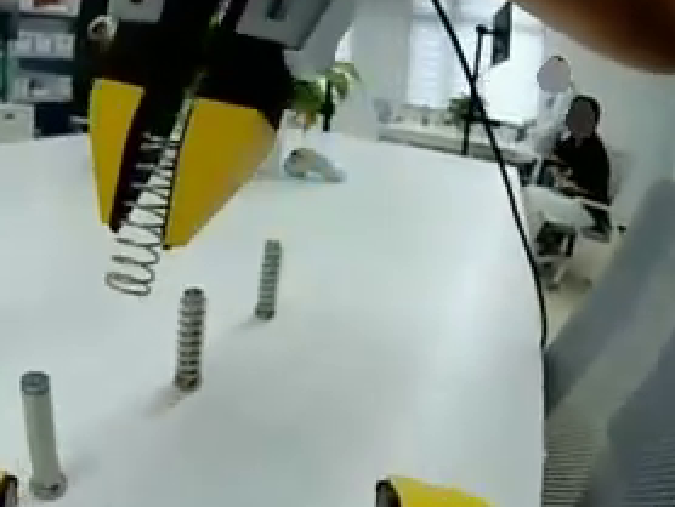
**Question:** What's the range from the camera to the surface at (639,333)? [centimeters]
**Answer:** I'd estimate 29.6 cm.

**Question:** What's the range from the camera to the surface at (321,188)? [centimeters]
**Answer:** I'd estimate 93.0 cm.

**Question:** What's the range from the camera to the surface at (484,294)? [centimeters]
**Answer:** I'd estimate 50.3 cm.

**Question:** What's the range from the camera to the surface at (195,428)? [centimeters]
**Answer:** I'd estimate 24.2 cm.

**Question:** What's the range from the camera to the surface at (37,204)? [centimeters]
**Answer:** I'd estimate 58.7 cm.

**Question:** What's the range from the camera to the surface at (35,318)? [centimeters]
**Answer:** I'd estimate 31.2 cm.

